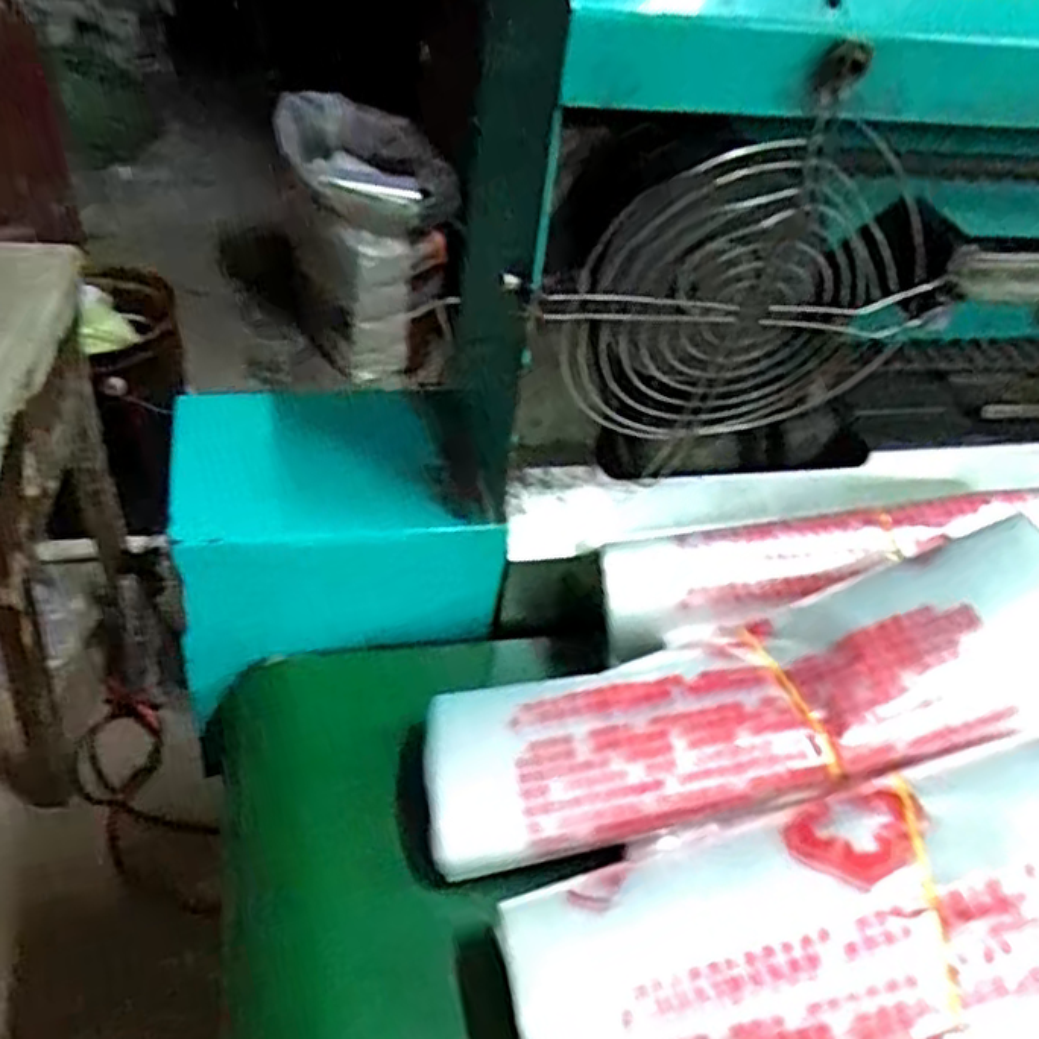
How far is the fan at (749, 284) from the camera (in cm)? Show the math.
Edge pixels: (543, 282), (949, 282)
True span: about 18.5 cm
Span in pixels = 949 - 543 = 406 px
Focal length: about 940 px
Distance = focal length * true span / span in pixels = 940 * 18.5 / 406 = 42.8 cm
